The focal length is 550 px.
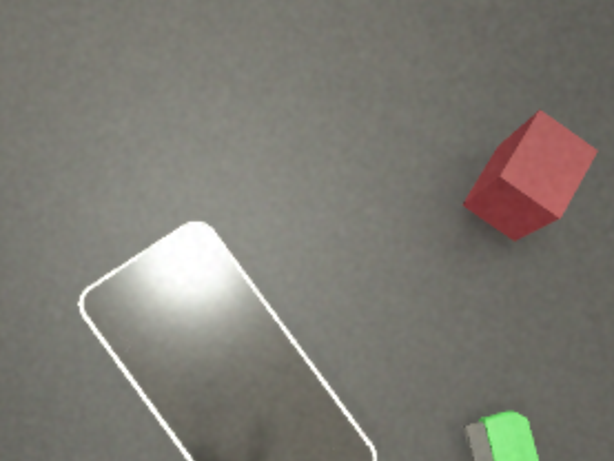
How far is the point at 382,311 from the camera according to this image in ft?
0.935

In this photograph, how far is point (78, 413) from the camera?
0.815ft

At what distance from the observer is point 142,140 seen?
0.291 m

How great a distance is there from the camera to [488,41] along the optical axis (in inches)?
13.44

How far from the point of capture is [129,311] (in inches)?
10.13
